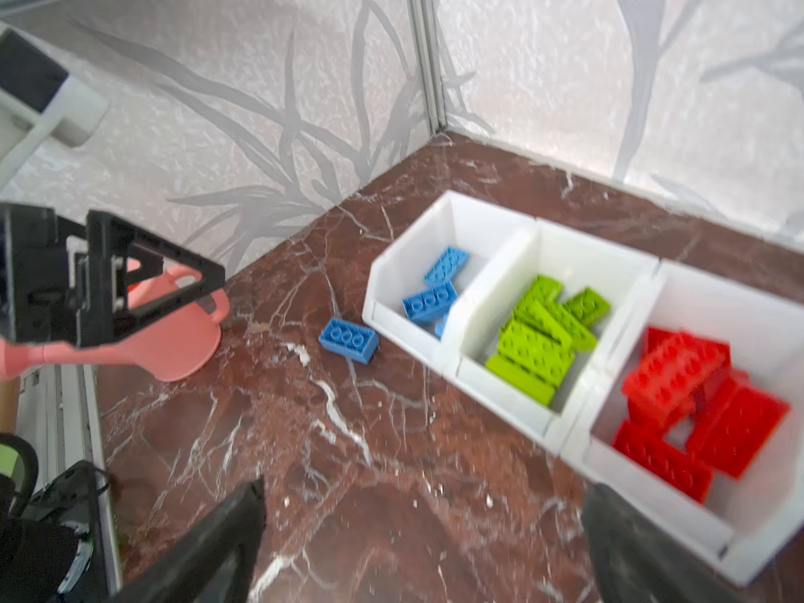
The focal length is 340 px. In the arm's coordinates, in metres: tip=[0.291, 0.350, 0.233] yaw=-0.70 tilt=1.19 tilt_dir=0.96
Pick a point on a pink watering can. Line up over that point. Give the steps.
Pink watering can: at (175, 346)
Where the gripper would land: (477, 573)
Gap right in the picture: about -0.339 m
Gap up in the picture: about 0.213 m
Picture right, in the arm's axes = (cos(yaw), sin(yaw)) = (cos(-0.70), sin(-0.70)) = (0.765, -0.644)
Picture up, in the arm's axes = (-sin(yaw), cos(yaw)) = (0.644, 0.765)
Move = gap right * picture right + gap up * picture up = -0.339 * (0.765, -0.644) + 0.213 * (0.644, 0.765) = (-0.122, 0.381) m
New position = tip + move = (0.291, 0.350) + (-0.122, 0.381) = (0.169, 0.731) m
Distance to move = sqrt((-0.122)^2 + 0.381^2) = 0.400 m
Lined up before moving (within 0.02 m)? 0.400 >= 0.02, so no
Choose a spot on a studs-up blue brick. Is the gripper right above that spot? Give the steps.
Studs-up blue brick: at (346, 337)
Where the gripper would land: (477, 573)
Gap right in the picture: about -0.129 m
Gap up in the picture: about 0.213 m
Picture right, in the arm's axes = (cos(yaw), sin(yaw)) = (cos(-0.70), sin(-0.70)) = (0.765, -0.644)
Picture up, in the arm's axes = (-sin(yaw), cos(yaw)) = (0.644, 0.765)
Move = gap right * picture right + gap up * picture up = -0.129 * (0.765, -0.644) + 0.213 * (0.644, 0.765) = (0.038, 0.246) m
New position = tip + move = (0.291, 0.350) + (0.038, 0.246) = (0.329, 0.596) m
Distance to move = sqrt(0.038^2 + 0.246^2) = 0.249 m
Lined up (within 0.02 m)? 0.249 >= 0.02, so no
